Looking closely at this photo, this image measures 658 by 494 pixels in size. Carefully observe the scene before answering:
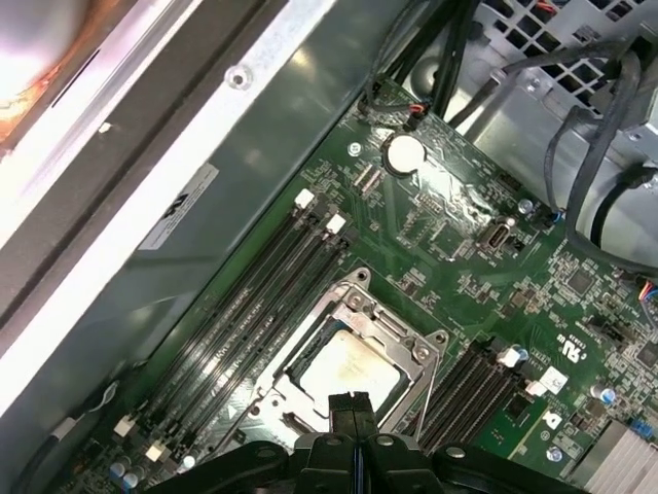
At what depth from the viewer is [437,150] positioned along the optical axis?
226 millimetres

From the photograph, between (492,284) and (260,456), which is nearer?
(260,456)

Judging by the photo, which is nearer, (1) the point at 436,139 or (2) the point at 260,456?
(2) the point at 260,456

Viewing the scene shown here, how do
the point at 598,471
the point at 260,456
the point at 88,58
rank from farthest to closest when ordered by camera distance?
the point at 88,58
the point at 598,471
the point at 260,456

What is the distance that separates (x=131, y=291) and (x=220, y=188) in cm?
4.3

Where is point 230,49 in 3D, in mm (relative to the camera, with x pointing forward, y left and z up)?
(74, 17, 37)

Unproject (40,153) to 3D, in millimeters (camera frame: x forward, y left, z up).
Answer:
(240, 171, 58)

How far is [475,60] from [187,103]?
0.734ft

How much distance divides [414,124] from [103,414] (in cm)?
23.0

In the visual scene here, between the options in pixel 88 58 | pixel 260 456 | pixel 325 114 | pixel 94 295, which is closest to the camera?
pixel 94 295

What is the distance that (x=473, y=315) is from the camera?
0.744 feet

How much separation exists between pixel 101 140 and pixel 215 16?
30 millimetres

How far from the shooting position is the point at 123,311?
0.136m

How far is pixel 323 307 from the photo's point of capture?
221 millimetres

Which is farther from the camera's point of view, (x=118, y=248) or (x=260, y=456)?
(x=260, y=456)

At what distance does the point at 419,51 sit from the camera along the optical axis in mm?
241

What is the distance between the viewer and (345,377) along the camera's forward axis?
21.6 centimetres

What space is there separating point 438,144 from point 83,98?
211 millimetres

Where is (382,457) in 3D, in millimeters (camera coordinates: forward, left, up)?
(101, -14, -51)

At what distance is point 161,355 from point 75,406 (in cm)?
5.0

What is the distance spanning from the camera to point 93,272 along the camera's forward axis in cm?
7.4

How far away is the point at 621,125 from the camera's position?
15.8cm

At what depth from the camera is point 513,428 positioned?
20.6cm
